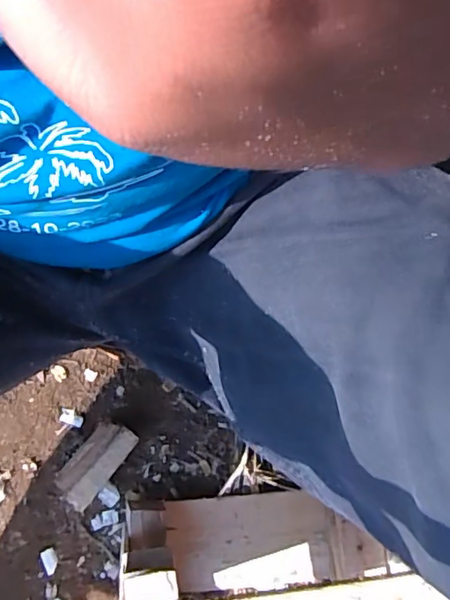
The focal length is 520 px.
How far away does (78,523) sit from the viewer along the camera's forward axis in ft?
1.751

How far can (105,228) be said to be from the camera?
0.283 meters

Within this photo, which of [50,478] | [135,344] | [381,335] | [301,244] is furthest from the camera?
[50,478]

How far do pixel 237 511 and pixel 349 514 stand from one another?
0.231 metres

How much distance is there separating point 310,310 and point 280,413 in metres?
0.076

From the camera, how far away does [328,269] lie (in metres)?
0.299

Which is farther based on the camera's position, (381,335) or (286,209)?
(286,209)

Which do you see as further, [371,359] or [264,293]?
[264,293]

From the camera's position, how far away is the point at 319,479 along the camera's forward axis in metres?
0.351

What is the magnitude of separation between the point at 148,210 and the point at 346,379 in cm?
14.1

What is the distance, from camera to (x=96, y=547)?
0.538 meters

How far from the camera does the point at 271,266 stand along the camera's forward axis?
0.317 metres

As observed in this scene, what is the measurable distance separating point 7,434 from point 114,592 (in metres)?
0.191

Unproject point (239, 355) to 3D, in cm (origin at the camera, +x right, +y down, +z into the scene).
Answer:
(0.9, 3.7, 35.2)

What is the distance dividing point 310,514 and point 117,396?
235mm

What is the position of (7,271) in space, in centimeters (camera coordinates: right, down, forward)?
(-14.5, -1.9, 33.4)

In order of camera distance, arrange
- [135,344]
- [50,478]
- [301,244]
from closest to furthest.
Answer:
[301,244], [135,344], [50,478]

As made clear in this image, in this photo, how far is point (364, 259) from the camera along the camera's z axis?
29.2cm

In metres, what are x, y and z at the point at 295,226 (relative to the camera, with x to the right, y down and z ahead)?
(0.043, -0.045, 0.316)

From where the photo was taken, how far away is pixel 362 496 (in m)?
0.316

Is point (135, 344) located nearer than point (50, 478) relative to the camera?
Yes

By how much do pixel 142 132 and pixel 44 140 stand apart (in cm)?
16.6

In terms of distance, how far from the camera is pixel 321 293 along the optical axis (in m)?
0.297
